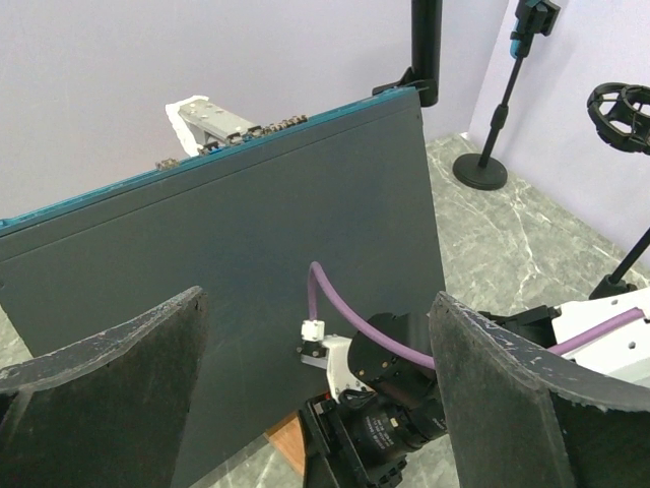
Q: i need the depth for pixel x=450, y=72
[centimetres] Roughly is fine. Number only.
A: 86
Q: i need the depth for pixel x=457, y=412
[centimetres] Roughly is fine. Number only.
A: 12
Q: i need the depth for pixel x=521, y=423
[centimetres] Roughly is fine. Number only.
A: 8
